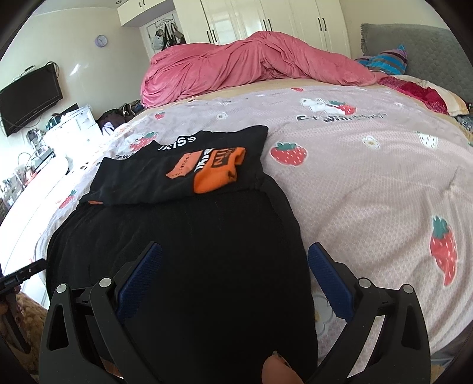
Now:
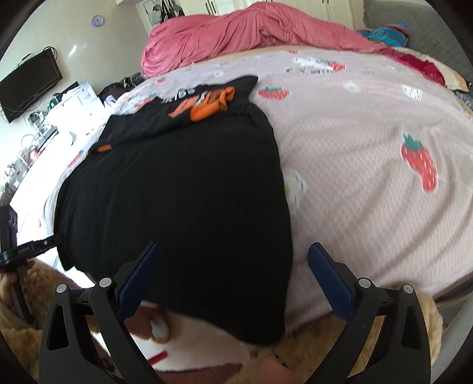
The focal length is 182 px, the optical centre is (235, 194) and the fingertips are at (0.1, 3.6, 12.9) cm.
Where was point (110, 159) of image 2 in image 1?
[102, 226]
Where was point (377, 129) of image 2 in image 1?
[408, 216]
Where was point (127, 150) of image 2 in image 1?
[121, 218]
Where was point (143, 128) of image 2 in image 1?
[138, 190]
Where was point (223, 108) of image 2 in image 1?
[233, 179]
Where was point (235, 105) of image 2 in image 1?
[247, 176]
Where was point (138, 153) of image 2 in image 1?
[133, 230]
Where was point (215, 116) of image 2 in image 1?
[223, 189]
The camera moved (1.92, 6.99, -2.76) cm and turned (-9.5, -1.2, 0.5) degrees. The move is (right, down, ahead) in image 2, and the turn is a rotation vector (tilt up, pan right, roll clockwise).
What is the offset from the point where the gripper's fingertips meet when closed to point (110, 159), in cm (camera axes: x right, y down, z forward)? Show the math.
In image 1: (102, 226)
Lens distortion: too large to triangulate
Depth by eye ≈ 24.6 cm
Right of the camera ≈ -20.7 cm
Down from the camera ≈ -5.7 cm
Offset = (right, down, depth) − fingertips = (-20.7, -5.7, 24.6) − (0.1, 3.6, 12.9) = (-20.8, -9.3, 11.7) cm
Between the fingers? no
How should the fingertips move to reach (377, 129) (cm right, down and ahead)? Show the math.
In image 1: (408, 216)
Lens distortion: too large to triangulate
Depth by eye ≈ 14.1 cm
Right of the camera ≈ 15.2 cm
Down from the camera ≈ -6.9 cm
Offset = (right, down, depth) − fingertips = (15.2, -6.9, 14.1) − (0.1, 3.6, 12.9) = (15.1, -10.5, 1.2) cm
Between the fingers? no
